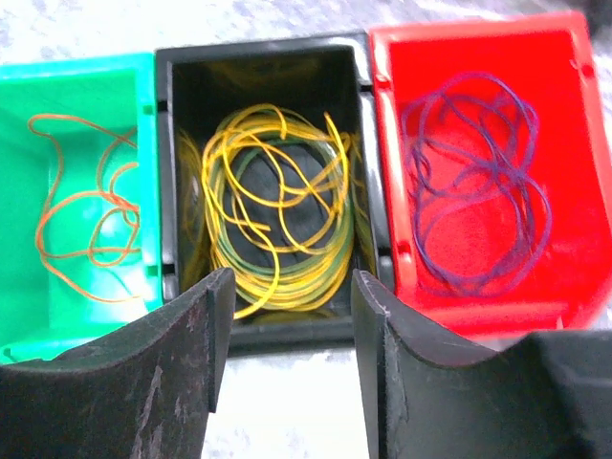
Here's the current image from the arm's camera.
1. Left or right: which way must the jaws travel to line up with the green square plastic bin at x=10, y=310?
left
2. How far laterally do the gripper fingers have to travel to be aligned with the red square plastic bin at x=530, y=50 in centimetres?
13.3 to the right
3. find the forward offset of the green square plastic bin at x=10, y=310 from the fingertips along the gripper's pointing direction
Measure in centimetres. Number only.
4.3
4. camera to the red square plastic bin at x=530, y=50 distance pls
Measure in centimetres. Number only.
23.8
